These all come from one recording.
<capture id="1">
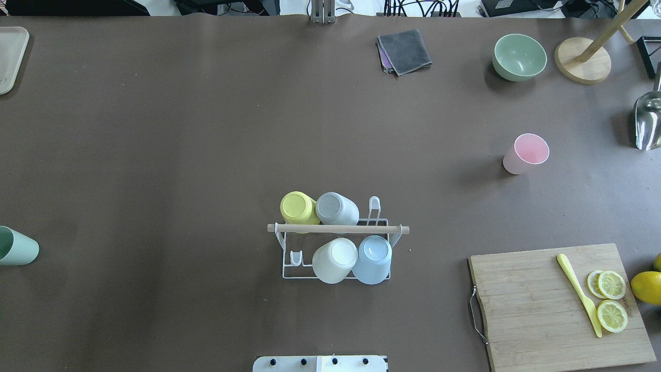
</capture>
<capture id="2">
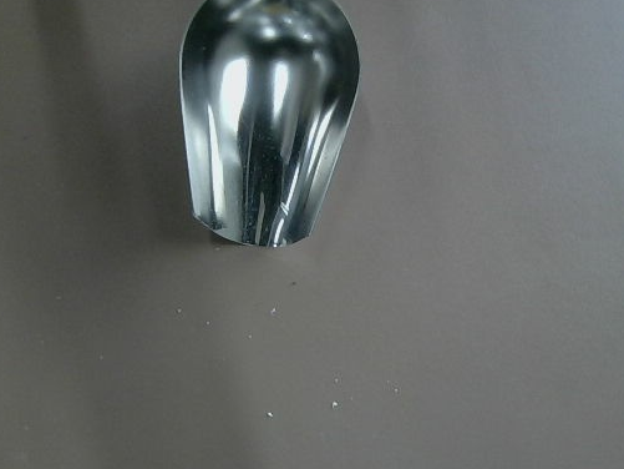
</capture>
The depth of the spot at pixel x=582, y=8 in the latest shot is 346 mm.
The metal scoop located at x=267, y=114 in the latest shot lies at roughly 321 mm from the camera.
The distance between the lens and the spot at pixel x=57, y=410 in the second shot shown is 351 mm.
